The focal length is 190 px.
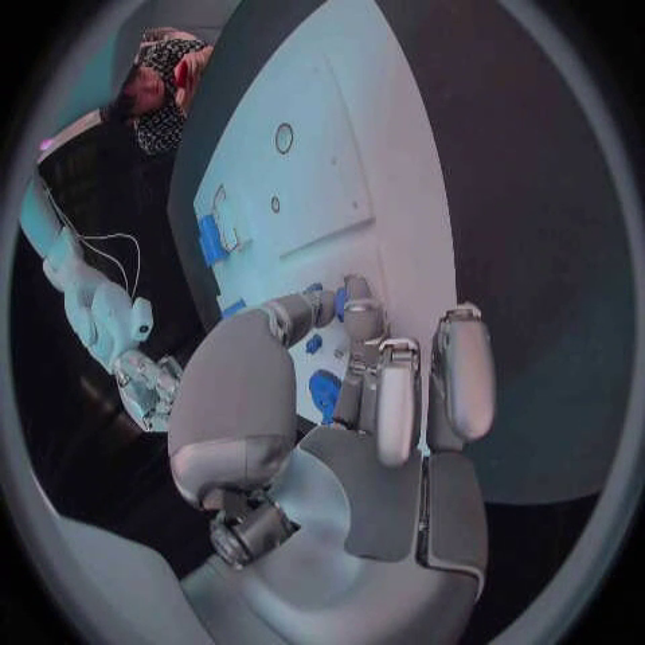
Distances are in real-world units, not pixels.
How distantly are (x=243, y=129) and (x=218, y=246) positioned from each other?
14.0 centimetres

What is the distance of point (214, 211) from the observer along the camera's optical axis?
0.221 m

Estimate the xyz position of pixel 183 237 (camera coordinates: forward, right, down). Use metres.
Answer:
(0.407, -0.403, -0.195)

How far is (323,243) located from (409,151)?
3.60 inches

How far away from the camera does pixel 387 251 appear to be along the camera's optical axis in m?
0.125

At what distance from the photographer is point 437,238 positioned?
0.333 ft

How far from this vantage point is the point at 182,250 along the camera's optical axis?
453 mm

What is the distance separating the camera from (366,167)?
10.9cm

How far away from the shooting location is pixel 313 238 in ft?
0.493

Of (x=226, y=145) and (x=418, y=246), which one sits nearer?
(x=418, y=246)

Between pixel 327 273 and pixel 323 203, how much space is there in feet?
0.162

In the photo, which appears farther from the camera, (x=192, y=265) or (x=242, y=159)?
(x=192, y=265)

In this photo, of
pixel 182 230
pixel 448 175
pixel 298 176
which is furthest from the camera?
pixel 182 230

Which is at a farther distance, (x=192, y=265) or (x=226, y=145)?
(x=192, y=265)

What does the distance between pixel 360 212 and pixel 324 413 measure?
190 millimetres

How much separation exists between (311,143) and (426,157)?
0.290 feet

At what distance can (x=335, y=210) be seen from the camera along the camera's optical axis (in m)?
0.130

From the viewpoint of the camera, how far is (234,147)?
17.0cm

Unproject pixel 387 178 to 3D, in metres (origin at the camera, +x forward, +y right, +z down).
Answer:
(0.104, 0.043, -0.079)

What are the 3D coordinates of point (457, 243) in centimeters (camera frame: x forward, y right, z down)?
(9.5, 8.7, -4.1)

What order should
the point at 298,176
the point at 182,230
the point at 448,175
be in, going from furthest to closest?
the point at 182,230 → the point at 298,176 → the point at 448,175

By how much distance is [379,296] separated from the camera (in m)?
0.138

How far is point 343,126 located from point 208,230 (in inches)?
8.94
